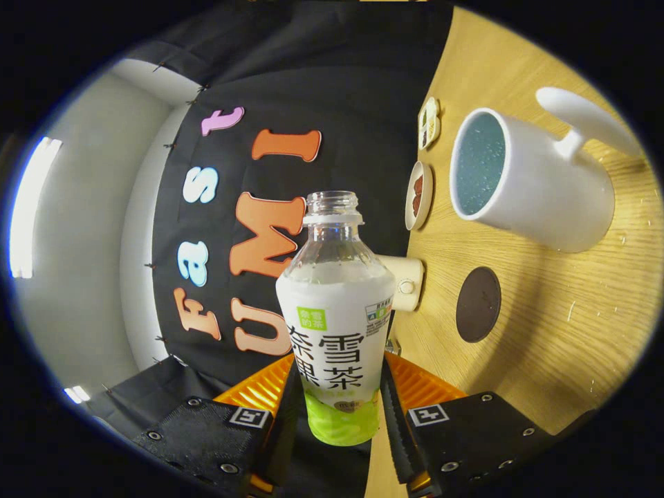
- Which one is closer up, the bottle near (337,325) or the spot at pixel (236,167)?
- The bottle near (337,325)
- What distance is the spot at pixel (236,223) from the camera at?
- 80.3 centimeters
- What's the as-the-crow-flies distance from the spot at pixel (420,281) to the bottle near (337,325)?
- 34.7 centimeters
